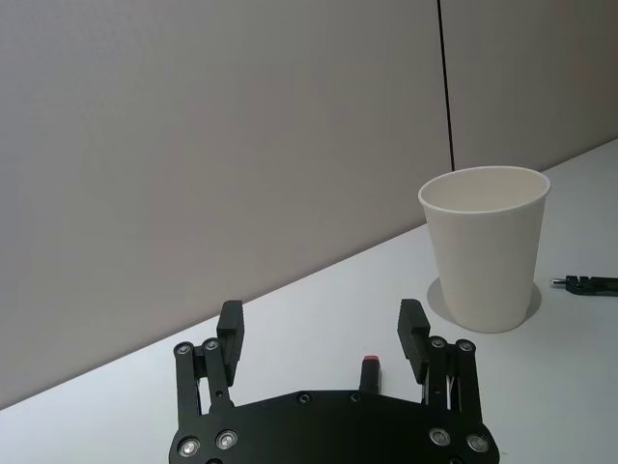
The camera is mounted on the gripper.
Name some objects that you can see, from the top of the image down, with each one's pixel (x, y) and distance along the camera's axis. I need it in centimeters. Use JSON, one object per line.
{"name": "white paper cup", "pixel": [485, 222], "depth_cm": 24.8}
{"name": "black pen", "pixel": [576, 285], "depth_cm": 31.2}

